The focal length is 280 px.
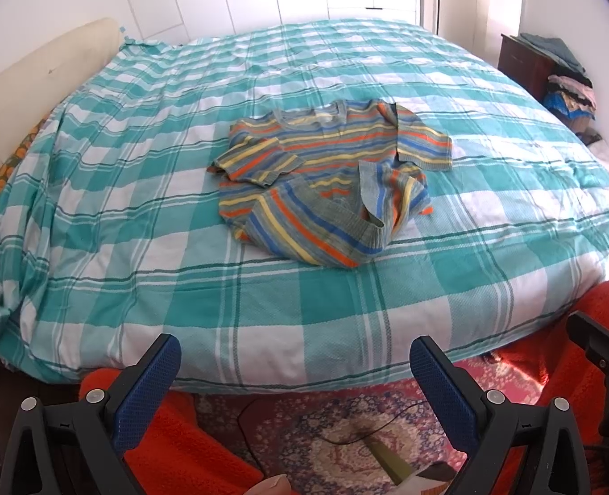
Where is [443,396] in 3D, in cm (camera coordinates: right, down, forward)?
(5.0, 5.2, 7.8)

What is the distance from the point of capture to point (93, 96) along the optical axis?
25.73 inches

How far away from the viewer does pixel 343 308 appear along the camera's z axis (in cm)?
31.1

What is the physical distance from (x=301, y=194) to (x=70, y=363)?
472mm

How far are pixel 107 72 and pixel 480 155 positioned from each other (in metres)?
1.397

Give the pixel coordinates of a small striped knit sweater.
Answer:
(323, 177)

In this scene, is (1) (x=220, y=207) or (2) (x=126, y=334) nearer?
(2) (x=126, y=334)

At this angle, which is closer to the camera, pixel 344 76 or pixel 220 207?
pixel 220 207

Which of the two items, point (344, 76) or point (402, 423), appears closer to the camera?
point (402, 423)

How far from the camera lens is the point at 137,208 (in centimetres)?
47.5

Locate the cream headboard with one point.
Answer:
(7, 110)

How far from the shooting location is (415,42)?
3.023 ft

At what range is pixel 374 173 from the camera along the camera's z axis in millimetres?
409

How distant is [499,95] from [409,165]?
0.580 metres

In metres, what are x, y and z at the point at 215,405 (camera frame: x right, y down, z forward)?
(-0.251, 0.449, 0.658)

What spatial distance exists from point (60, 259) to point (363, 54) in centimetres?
110.6

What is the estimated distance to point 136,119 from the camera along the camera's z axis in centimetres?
69.5

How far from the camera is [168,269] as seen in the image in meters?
0.376

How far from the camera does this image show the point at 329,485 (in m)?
0.514
